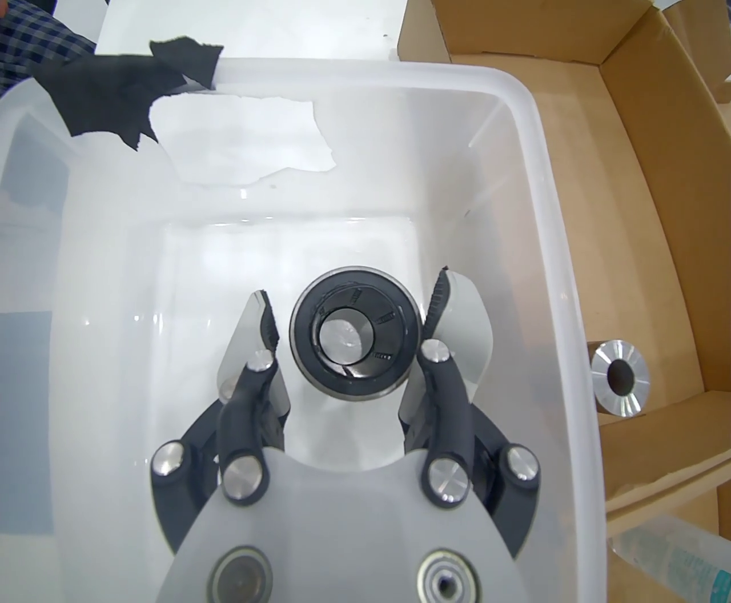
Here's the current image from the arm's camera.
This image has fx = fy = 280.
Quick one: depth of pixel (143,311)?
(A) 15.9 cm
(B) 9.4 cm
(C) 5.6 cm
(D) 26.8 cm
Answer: (A)
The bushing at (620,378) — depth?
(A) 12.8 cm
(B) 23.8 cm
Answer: (A)
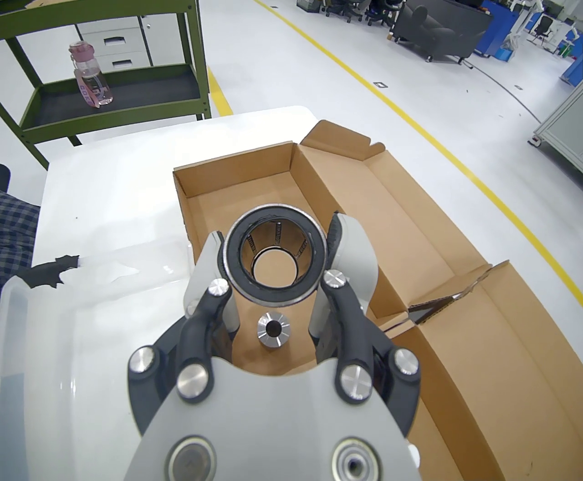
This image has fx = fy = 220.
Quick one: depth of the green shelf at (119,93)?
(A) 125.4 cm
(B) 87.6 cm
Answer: (B)
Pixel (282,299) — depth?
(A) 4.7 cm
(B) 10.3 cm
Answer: (B)
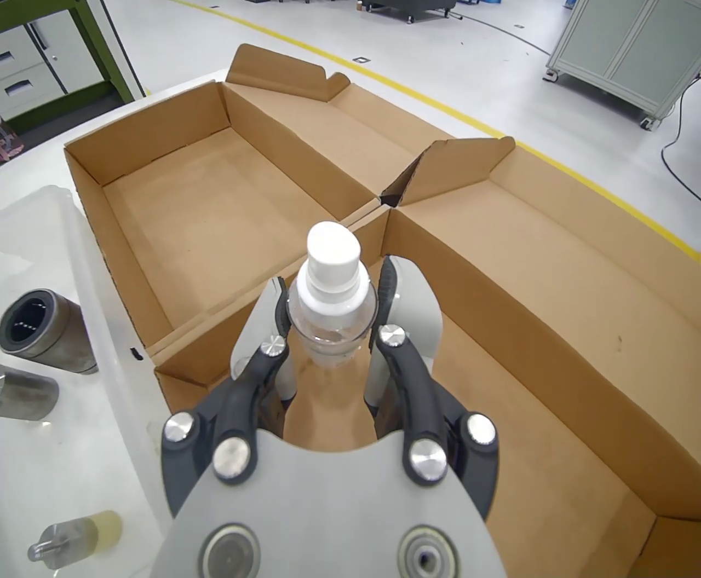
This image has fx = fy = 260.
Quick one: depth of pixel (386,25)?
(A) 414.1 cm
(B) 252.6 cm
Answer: (B)
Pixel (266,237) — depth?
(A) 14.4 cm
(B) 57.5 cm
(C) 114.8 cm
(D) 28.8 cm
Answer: (D)
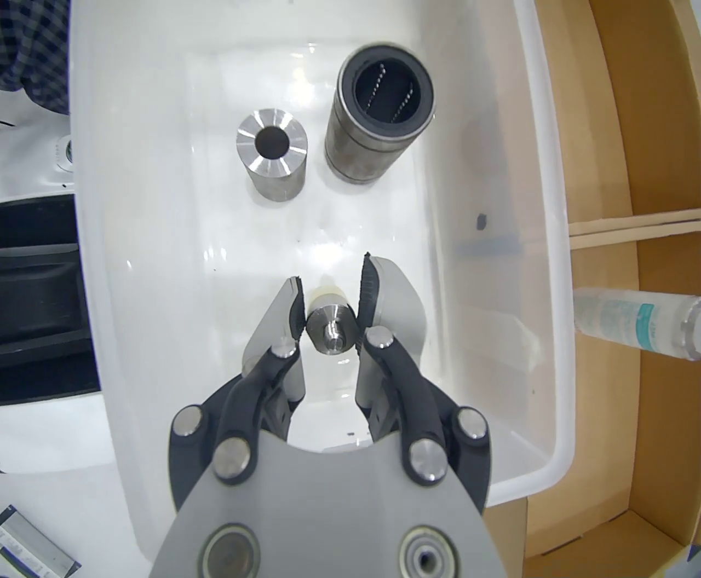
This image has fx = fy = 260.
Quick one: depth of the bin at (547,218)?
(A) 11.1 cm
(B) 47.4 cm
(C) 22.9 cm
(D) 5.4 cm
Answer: (A)
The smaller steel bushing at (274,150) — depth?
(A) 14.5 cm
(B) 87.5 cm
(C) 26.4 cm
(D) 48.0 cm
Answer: (A)
